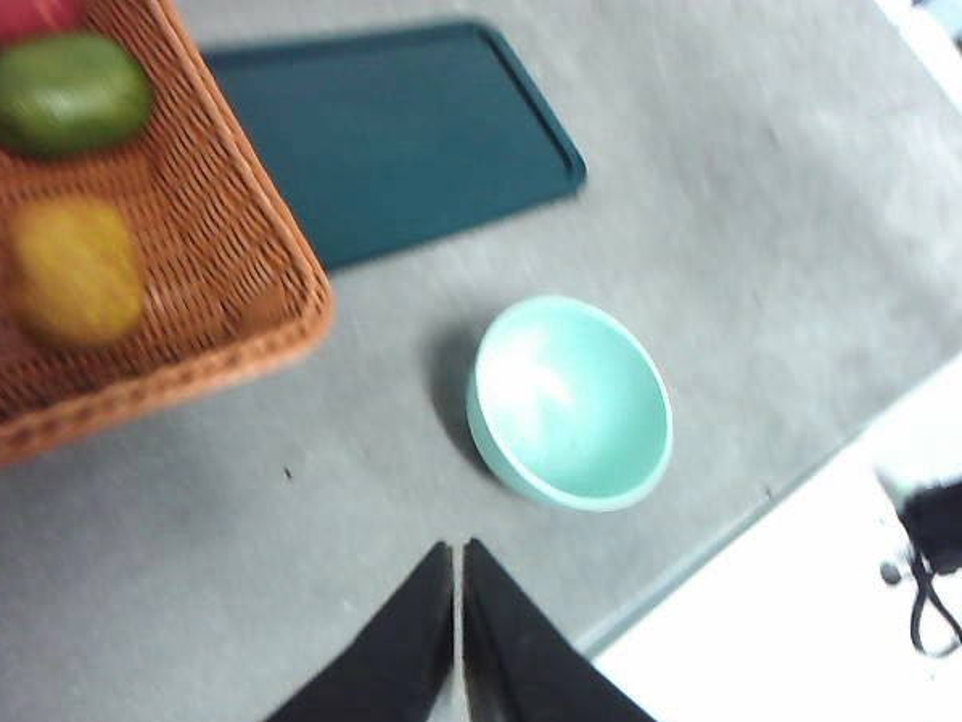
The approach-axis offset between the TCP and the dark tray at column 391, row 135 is 0.402 metres.
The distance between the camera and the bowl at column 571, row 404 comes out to 0.458 metres.
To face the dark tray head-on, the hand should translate 0.045 metres to the left and 0.057 metres up.
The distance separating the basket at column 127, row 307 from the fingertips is 0.249 metres.
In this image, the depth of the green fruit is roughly 0.336 metres.
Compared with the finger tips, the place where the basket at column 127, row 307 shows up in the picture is higher.
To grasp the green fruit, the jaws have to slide left.
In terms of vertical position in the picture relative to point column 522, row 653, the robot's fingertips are further up.
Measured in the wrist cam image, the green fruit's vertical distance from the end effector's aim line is 0.078 metres up.
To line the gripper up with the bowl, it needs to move 0.070 metres to the right.
